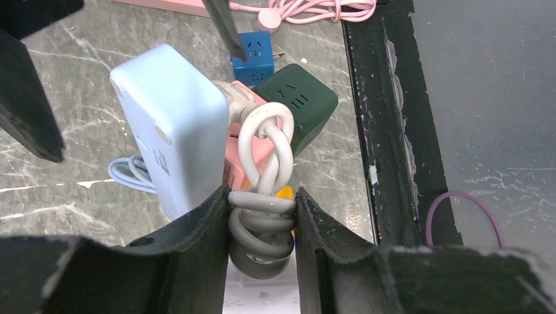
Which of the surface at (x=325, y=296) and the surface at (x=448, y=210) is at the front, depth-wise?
the surface at (x=325, y=296)

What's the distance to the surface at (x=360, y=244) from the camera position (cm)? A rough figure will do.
8 centimetres

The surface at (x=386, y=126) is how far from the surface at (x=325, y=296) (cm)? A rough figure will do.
43 centimetres

